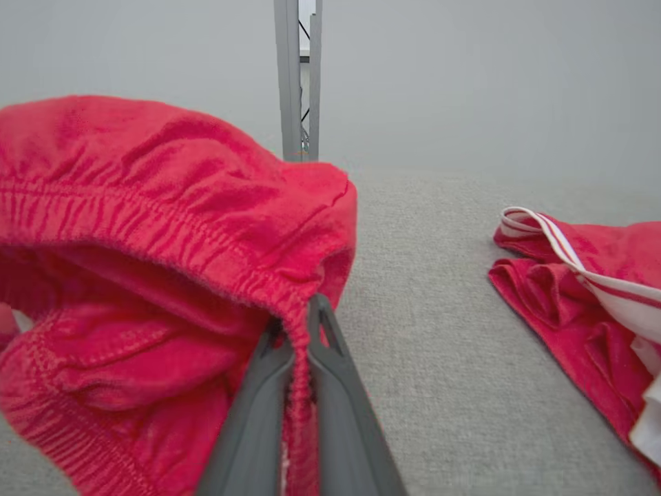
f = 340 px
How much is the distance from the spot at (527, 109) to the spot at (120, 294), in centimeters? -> Roughly 68.1 cm
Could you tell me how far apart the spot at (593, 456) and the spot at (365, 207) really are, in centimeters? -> Roughly 19.8 cm
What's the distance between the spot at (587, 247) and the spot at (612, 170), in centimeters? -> Roughly 59.2 cm
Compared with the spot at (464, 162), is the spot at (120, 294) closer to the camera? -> Yes
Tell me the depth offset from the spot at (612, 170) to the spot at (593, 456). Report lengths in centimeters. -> Roughly -51.4 cm
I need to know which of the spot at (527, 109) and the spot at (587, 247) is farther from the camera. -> The spot at (527, 109)
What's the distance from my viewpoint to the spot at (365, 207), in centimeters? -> Roughly 28.3 cm
